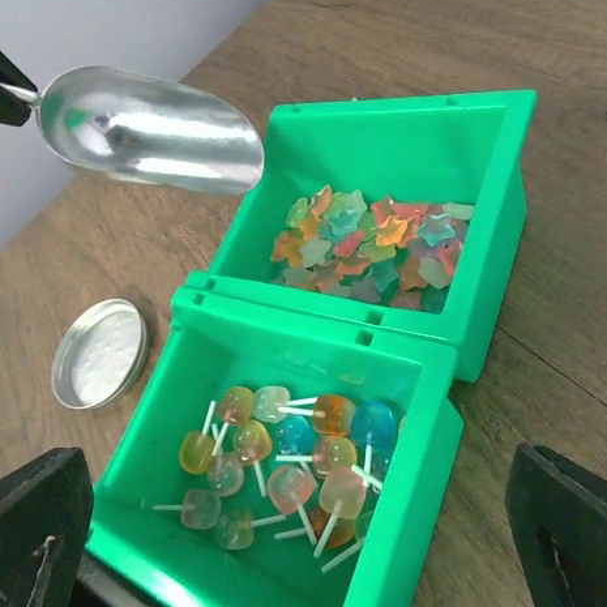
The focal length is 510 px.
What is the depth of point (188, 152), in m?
0.27
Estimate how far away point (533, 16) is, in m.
0.34
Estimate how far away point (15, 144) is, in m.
0.54
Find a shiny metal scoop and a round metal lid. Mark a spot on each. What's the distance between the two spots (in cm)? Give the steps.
Shiny metal scoop: at (119, 124), depth ≈ 26.5 cm
Round metal lid: at (102, 351), depth ≈ 38.0 cm
Gap across the image ≈ 14.2 cm
Depth gap = 38.0 - 26.5 = 11.5 cm
Total distance = √(gap across the image² + depth gap²) = √(14.2² + 11.5²) = 18.3 cm
